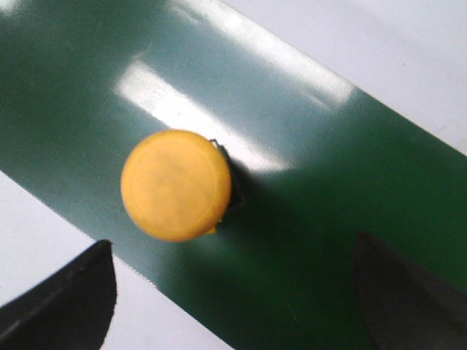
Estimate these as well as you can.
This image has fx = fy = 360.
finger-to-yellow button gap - 36 millimetres
